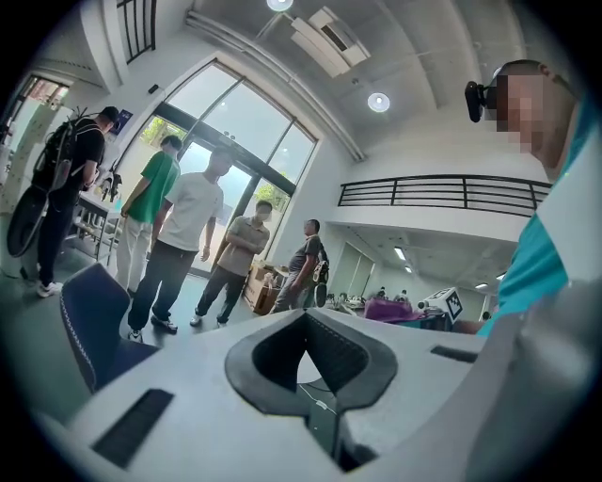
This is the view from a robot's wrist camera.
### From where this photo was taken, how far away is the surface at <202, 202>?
1027 mm

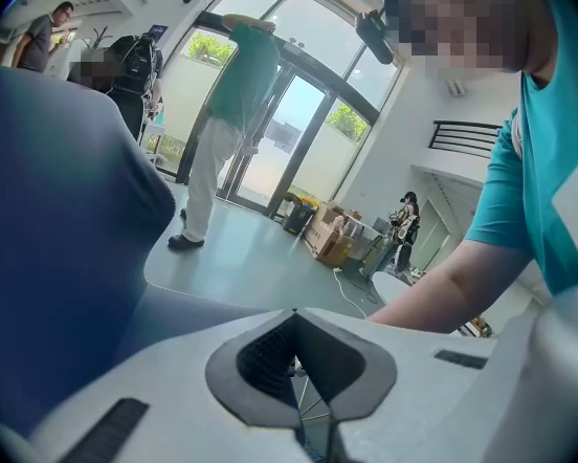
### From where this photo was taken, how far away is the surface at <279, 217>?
2811 mm

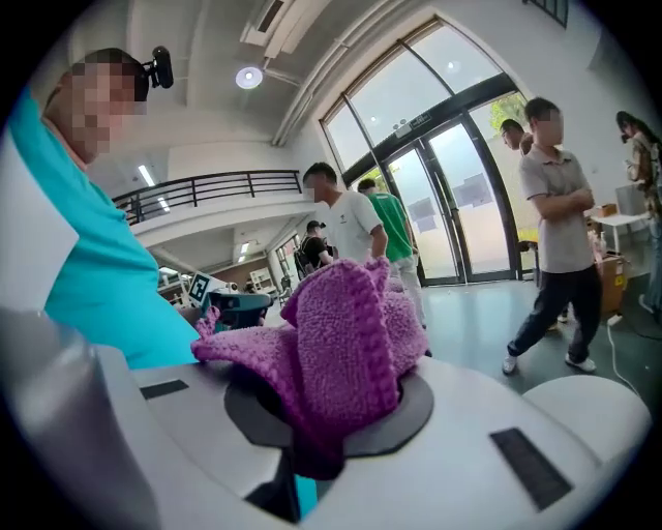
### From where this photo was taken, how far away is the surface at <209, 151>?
2693 mm

